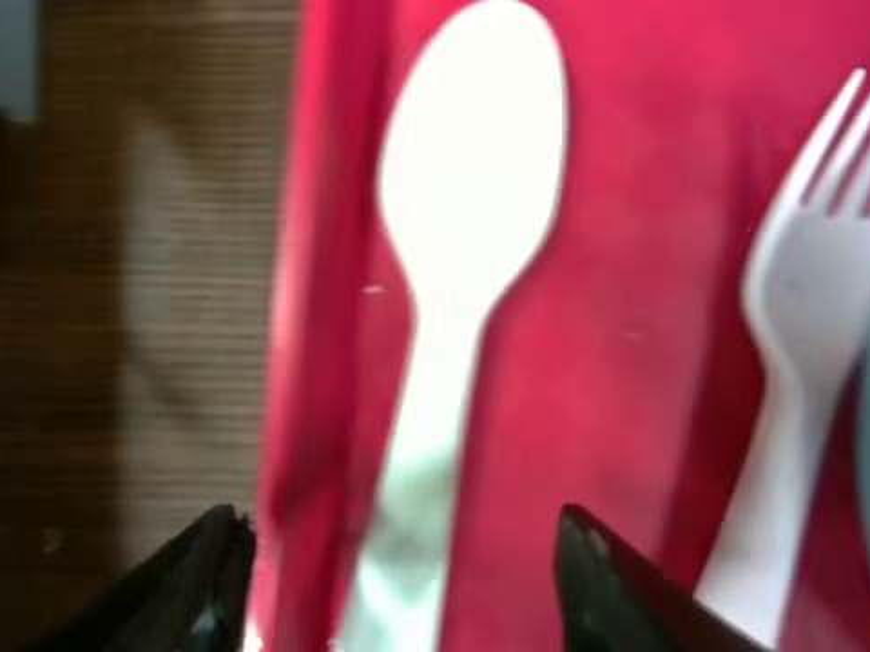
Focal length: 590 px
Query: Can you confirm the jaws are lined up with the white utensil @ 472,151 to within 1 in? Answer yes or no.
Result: no
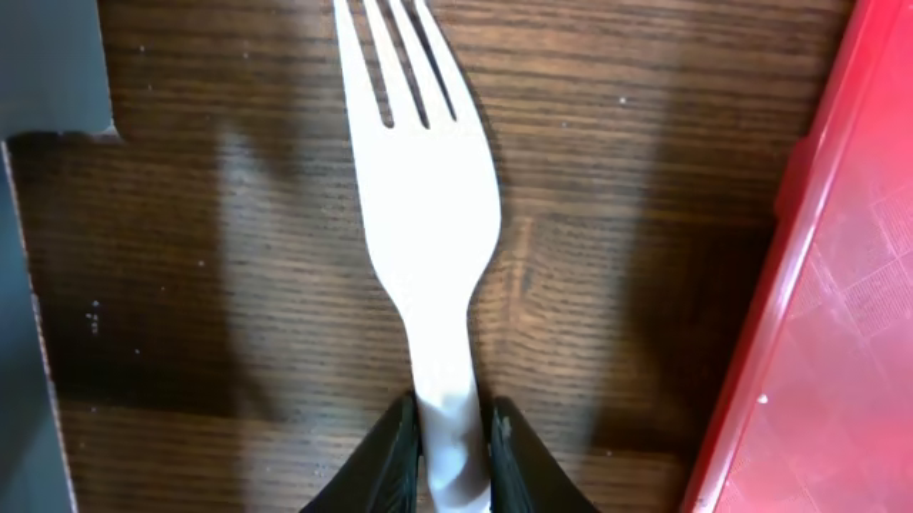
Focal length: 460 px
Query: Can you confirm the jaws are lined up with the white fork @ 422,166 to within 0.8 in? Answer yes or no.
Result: no
